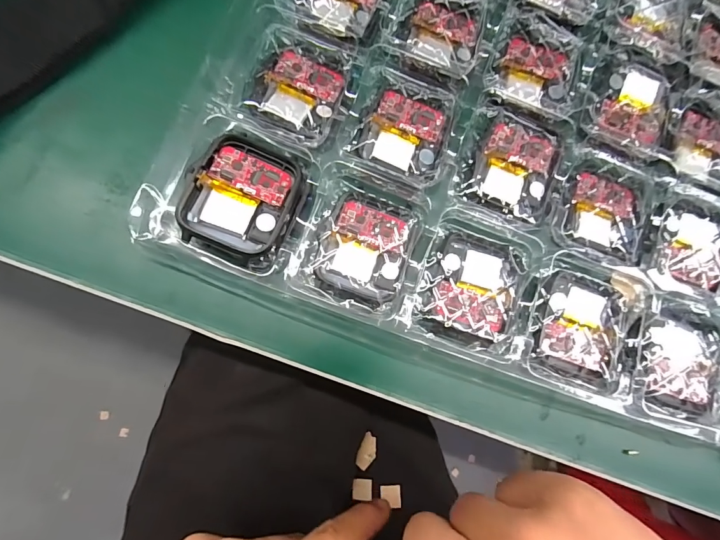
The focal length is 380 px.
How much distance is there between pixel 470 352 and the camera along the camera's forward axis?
0.15m

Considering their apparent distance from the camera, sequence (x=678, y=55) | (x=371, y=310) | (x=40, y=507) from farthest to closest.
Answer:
(x=40, y=507)
(x=678, y=55)
(x=371, y=310)

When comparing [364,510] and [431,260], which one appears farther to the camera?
[364,510]

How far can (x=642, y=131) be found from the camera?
0.606ft

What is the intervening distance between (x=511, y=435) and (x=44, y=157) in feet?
0.75

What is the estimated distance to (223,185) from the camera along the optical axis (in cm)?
14.6

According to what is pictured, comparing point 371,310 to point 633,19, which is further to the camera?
point 633,19

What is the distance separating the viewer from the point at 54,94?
161mm

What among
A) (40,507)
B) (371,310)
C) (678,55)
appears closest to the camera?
(371,310)

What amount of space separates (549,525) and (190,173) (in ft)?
0.57

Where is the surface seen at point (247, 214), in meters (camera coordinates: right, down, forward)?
(-0.043, -0.021, 0.146)

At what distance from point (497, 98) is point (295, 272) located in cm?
11.8

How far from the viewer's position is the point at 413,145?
0.17 m

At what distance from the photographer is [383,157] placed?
169 mm

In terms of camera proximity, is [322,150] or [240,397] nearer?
[322,150]

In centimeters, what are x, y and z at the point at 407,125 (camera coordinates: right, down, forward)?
(2.1, -6.5, 17.1)

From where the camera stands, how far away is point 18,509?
2.280ft

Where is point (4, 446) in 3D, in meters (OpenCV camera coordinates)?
(-0.671, 0.333, 0.714)

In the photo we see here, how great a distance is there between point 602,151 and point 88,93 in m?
0.23

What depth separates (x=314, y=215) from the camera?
154 mm

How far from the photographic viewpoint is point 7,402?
2.408ft

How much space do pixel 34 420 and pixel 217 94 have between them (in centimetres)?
89.6

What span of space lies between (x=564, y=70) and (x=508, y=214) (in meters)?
0.09
